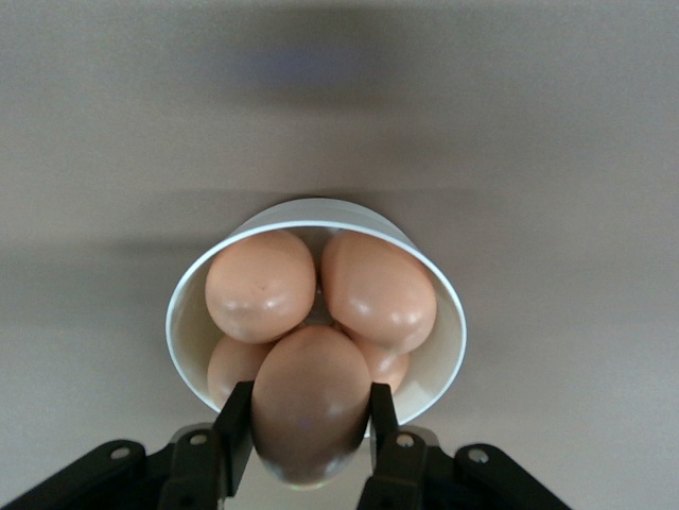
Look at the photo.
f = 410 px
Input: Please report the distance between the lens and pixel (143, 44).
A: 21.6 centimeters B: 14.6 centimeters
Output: B
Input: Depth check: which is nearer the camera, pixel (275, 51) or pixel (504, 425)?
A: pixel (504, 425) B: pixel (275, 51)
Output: B
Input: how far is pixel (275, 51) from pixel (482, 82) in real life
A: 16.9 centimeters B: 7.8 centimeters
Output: B
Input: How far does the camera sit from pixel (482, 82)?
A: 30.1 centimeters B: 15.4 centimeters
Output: B
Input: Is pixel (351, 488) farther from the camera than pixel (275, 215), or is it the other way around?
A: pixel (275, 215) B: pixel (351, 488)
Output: B
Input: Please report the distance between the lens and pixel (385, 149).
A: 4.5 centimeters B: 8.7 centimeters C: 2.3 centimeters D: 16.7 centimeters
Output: D
